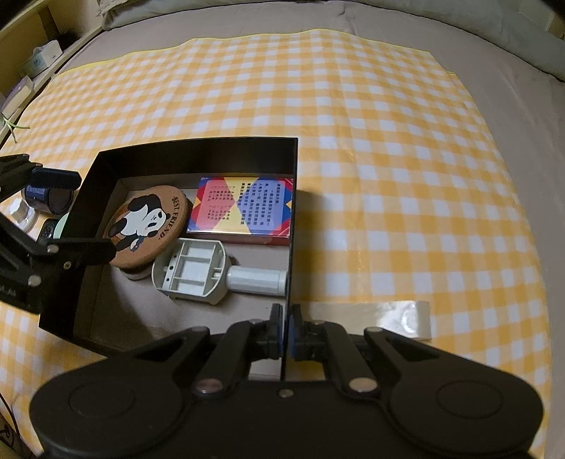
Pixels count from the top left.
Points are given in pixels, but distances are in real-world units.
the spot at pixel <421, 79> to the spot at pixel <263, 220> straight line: 38 cm
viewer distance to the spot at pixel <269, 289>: 19 cm
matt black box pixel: <197, 155>
